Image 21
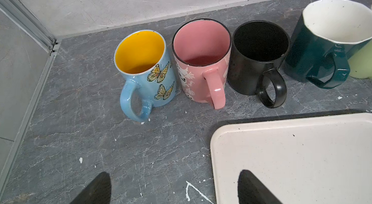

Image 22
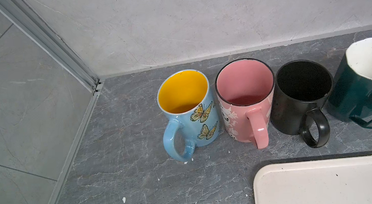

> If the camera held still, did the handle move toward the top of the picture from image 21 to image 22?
No.
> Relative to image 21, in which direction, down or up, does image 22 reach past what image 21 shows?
Up.
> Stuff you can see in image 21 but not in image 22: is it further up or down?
Down.
